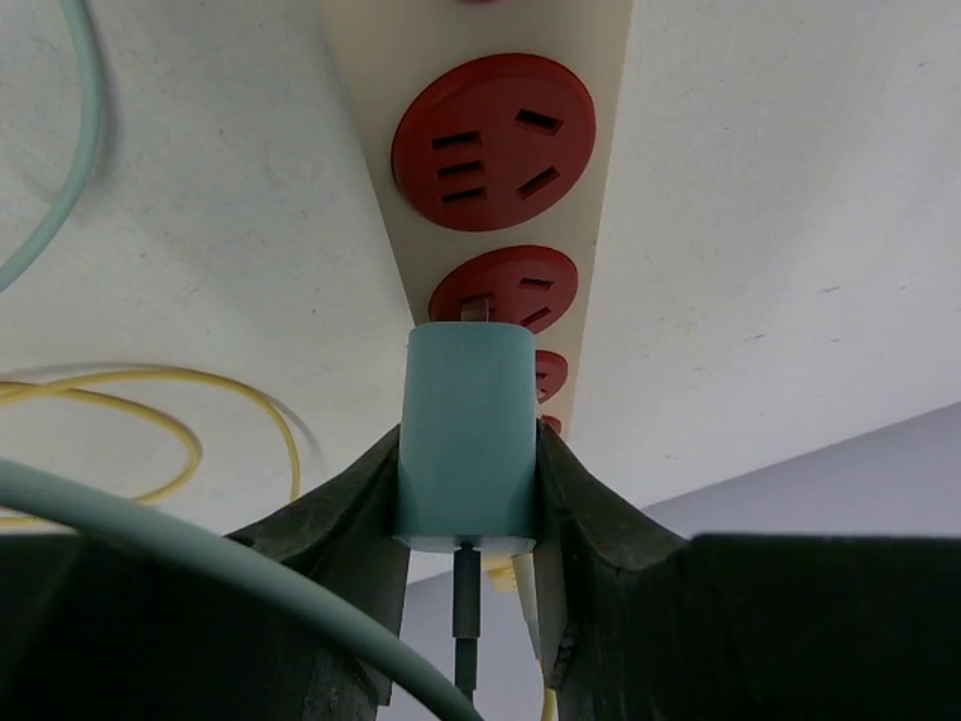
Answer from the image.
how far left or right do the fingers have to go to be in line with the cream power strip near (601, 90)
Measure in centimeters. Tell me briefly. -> Probably 2.2 cm right.
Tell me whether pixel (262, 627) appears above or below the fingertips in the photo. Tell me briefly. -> Pixel (262, 627) appears below the fingertips in the photo.
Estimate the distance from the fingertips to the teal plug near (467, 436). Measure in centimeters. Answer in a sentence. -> The gap is 3.7 cm.
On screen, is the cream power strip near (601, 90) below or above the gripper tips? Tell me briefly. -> In the frame, the cream power strip near (601, 90) is above the gripper tips.
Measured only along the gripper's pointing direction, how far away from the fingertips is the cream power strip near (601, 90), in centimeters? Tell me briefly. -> Roughly 0.5 cm ahead of the tips.
